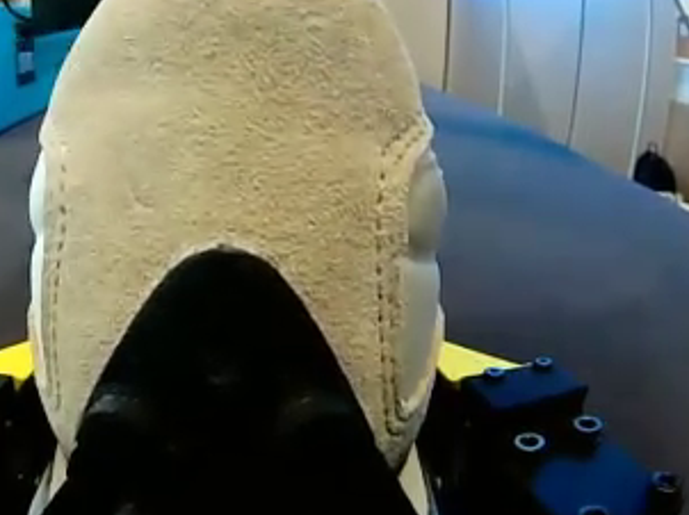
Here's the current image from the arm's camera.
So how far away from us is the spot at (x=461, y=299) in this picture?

21.9 centimetres

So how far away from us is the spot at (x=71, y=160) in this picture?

7.1 centimetres

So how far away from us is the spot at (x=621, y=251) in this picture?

27.3 centimetres

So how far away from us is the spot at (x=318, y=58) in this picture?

7.7 centimetres

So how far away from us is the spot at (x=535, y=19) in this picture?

213.9 centimetres

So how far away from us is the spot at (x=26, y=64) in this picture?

43.7 centimetres

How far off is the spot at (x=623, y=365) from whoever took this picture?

17.5 centimetres

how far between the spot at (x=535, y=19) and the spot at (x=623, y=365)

247.6 centimetres

